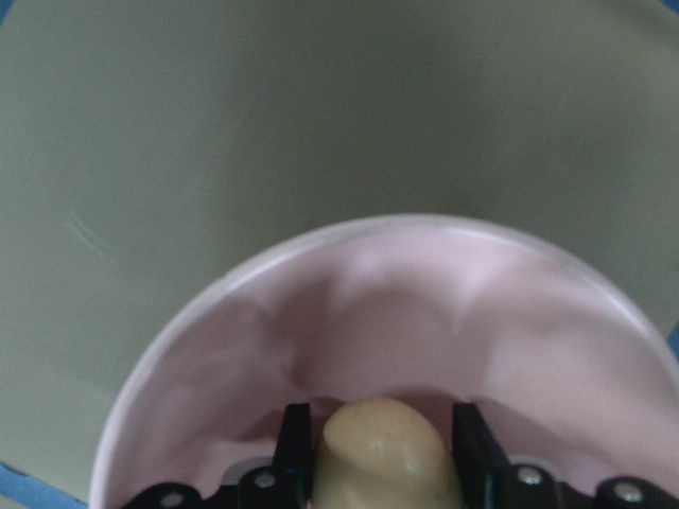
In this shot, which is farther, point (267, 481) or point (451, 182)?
point (451, 182)

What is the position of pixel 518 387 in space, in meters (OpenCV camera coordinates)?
(0.051, 0.039, 0.144)

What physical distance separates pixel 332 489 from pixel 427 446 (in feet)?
0.086

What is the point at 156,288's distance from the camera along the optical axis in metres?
0.151

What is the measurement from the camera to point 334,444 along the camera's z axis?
128mm

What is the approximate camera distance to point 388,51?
0.148 m

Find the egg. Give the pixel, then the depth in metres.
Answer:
[387, 457], 0.123 metres

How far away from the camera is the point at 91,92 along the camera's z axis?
0.143m

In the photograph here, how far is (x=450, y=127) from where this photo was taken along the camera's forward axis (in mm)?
152

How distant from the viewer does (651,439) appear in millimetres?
120

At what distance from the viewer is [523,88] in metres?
0.153

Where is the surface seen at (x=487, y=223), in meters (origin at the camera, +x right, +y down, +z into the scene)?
(0.045, -0.010, 0.156)

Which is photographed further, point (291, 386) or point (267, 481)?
point (291, 386)

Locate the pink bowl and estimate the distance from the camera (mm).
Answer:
(424,287), 133 mm

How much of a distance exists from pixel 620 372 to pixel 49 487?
173 mm

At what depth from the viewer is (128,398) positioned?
0.139 m

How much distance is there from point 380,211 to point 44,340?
11.1 cm
